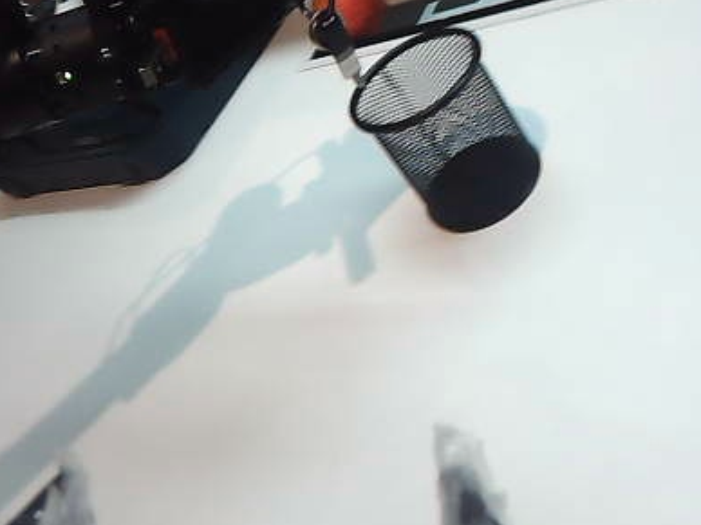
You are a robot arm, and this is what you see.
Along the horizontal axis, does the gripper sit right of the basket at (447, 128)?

No.

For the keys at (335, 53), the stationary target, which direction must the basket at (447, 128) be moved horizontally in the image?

Left.

